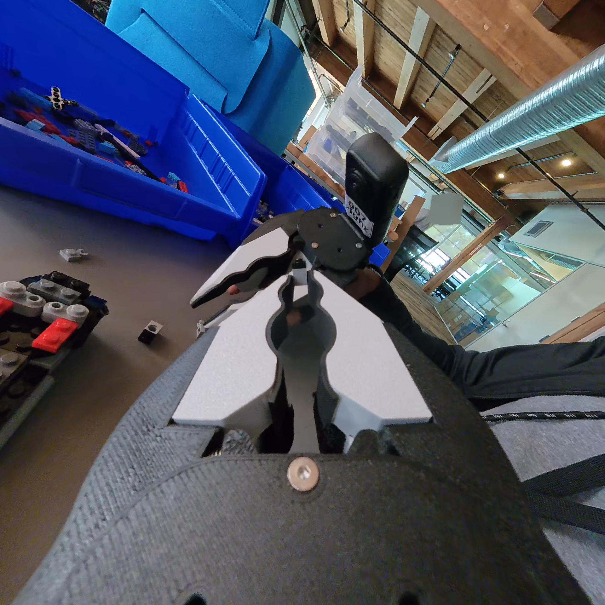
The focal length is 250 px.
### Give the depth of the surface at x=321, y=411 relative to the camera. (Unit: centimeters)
8.1 centimeters

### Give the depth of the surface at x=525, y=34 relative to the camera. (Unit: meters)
2.509 meters

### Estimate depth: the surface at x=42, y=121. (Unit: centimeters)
25.9 centimeters

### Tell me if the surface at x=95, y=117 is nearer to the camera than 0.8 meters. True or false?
True

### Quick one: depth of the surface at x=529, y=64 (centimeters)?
257.5 centimeters

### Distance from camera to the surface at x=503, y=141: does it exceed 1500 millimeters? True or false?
True

